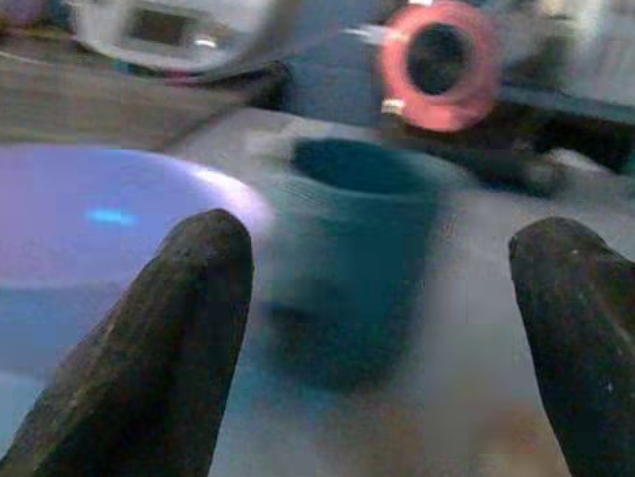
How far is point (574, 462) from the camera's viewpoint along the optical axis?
3.01 inches

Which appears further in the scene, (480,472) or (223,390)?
(480,472)

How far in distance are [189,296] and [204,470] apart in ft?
0.08

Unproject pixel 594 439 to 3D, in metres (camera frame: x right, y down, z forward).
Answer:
(0.035, 0.025, 0.069)

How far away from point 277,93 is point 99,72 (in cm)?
26.1

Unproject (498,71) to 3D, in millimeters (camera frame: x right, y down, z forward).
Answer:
(205, -189, 600)

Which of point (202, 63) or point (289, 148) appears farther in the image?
point (202, 63)

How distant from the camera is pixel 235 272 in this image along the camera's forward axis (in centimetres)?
8.8

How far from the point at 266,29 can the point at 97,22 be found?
239 mm

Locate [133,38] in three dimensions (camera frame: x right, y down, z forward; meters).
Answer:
(-0.255, -0.277, 0.751)

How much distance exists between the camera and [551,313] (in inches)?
3.17

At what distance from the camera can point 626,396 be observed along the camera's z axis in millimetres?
62

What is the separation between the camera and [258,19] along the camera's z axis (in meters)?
0.74

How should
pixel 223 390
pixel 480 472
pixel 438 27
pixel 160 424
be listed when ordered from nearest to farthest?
1. pixel 160 424
2. pixel 223 390
3. pixel 480 472
4. pixel 438 27

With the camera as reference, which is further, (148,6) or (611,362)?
(148,6)

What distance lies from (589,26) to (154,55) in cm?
55.1

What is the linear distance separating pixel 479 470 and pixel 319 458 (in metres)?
0.06

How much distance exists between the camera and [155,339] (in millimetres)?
65

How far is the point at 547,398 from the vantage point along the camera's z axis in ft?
0.28

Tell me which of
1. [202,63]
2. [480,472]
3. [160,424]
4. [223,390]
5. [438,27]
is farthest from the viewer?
[202,63]

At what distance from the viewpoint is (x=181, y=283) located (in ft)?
0.24

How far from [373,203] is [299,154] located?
0.182 ft

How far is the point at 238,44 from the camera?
0.73 meters
